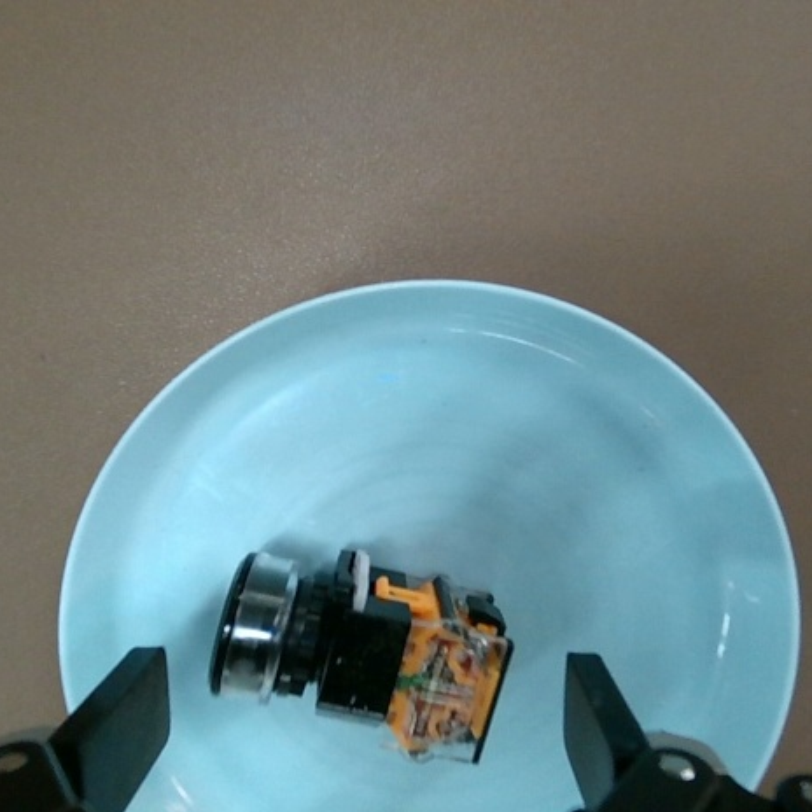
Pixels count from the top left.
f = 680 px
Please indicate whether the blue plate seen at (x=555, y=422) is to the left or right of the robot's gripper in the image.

Right

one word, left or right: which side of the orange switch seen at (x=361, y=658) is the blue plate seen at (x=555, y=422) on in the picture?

Right

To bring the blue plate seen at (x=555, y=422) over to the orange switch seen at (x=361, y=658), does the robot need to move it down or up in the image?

Down

